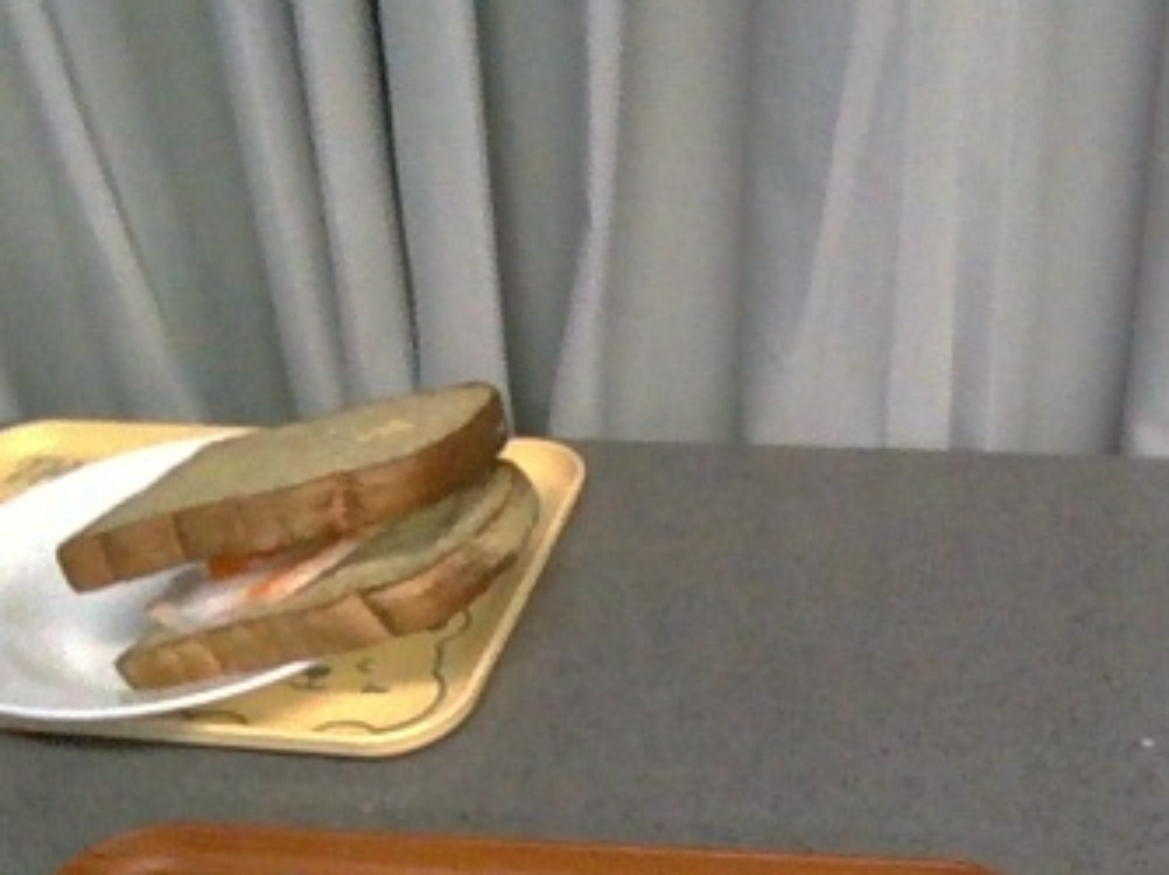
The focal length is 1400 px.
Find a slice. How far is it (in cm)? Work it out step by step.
Location: (439, 558)
Edges: (170, 688), (535, 511)
Span in the image = sqrt((535 - 170)**2 + (688 - 511)**2) = 406 px
True span ~ 14.1 cm
Depth = focal length * true span / span in the image = 1400 * 14.1 / 406 = 48.6 cm
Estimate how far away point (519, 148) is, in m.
0.628
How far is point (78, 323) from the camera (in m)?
0.708
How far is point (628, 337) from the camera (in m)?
0.674
